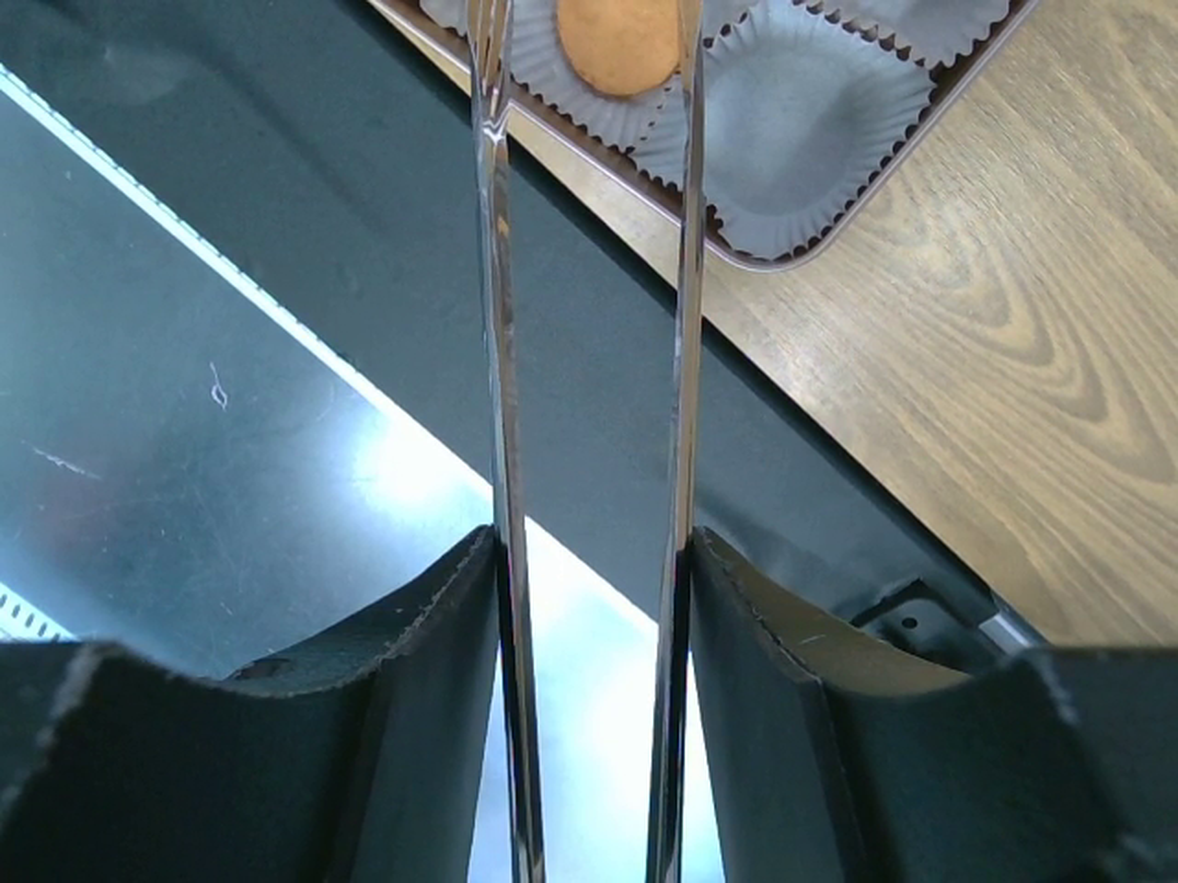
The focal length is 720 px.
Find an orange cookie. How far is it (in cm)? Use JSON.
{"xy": [619, 45], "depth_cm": 21.7}
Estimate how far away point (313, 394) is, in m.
0.331
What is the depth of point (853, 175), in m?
0.207
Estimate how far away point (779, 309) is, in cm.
26.2
